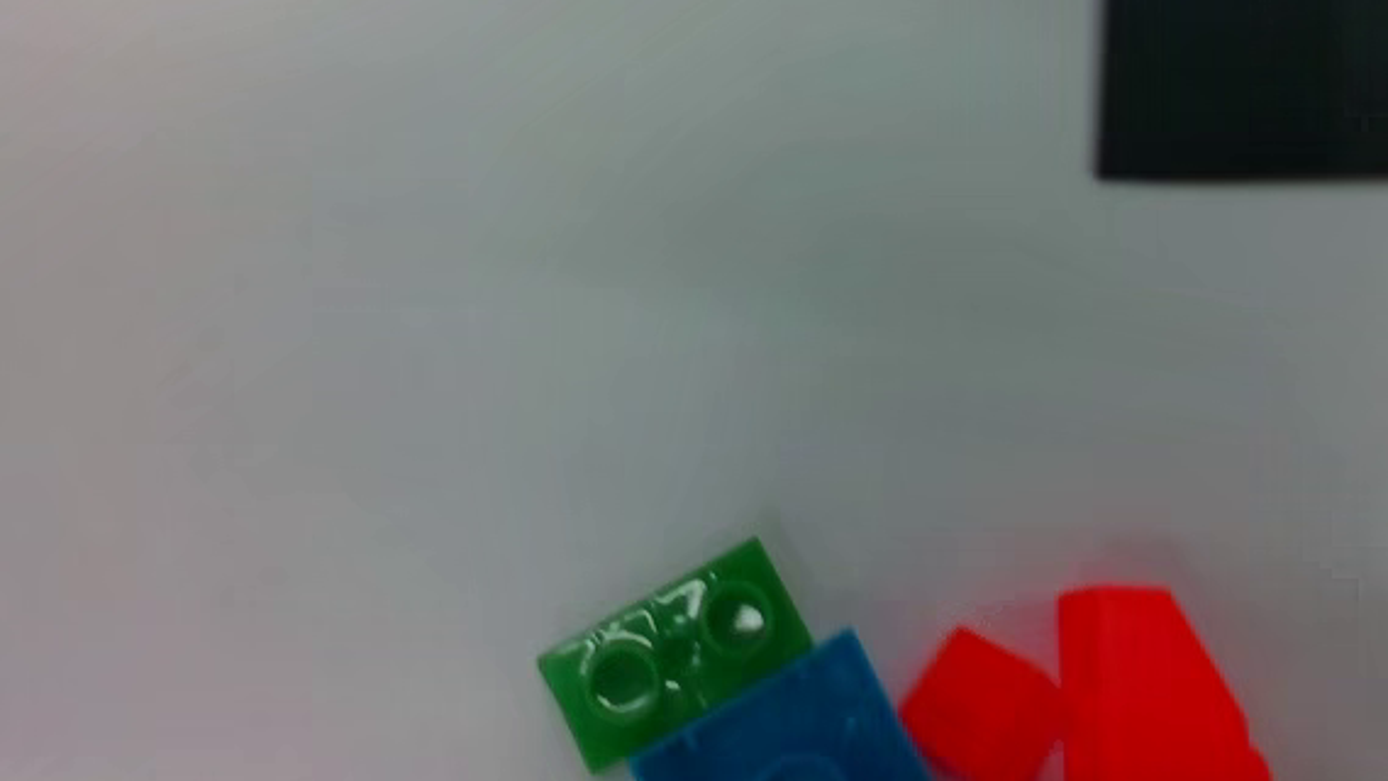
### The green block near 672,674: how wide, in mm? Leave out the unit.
16

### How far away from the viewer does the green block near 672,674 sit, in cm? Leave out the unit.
19

